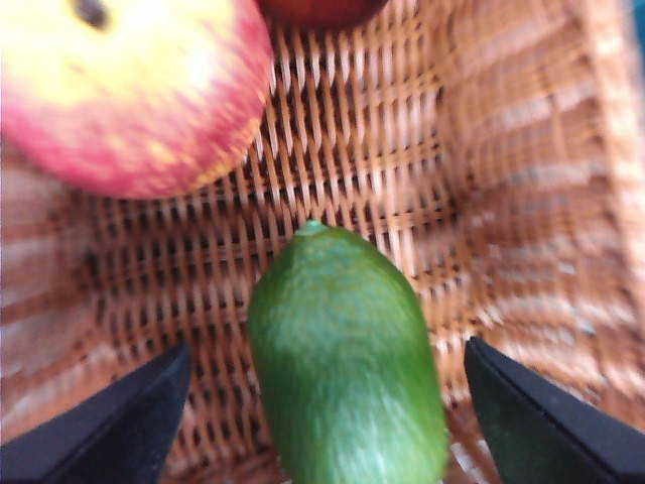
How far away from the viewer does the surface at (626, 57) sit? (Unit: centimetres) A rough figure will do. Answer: From where the picture was taken, the surface at (626, 57) is about 12 centimetres away.
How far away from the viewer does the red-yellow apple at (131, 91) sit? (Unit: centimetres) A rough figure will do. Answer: From where the picture was taken, the red-yellow apple at (131, 91) is about 10 centimetres away.
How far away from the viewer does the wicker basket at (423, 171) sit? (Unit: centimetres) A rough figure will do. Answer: From where the picture was taken, the wicker basket at (423, 171) is about 17 centimetres away.
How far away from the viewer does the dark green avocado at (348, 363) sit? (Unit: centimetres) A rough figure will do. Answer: From where the picture was taken, the dark green avocado at (348, 363) is about 11 centimetres away.
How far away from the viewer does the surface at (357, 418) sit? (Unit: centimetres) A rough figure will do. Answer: From where the picture was taken, the surface at (357, 418) is about 11 centimetres away.
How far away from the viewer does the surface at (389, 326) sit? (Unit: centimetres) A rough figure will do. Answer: From where the picture was taken, the surface at (389, 326) is about 12 centimetres away.
